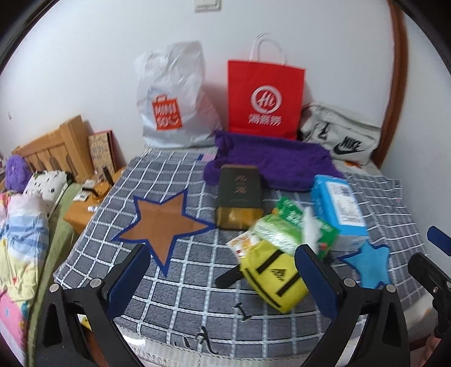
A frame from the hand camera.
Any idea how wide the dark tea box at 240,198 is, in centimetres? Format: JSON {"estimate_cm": 7.6}
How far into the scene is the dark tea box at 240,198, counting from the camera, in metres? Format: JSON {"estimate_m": 0.281}
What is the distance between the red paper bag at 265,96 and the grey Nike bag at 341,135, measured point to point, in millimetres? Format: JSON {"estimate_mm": 284}
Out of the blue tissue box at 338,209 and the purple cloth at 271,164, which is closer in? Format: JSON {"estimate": "blue tissue box"}
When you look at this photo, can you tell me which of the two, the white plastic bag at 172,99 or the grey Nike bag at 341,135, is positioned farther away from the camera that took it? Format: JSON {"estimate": "grey Nike bag"}
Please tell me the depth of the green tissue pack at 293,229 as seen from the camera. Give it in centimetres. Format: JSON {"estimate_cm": 22.6}
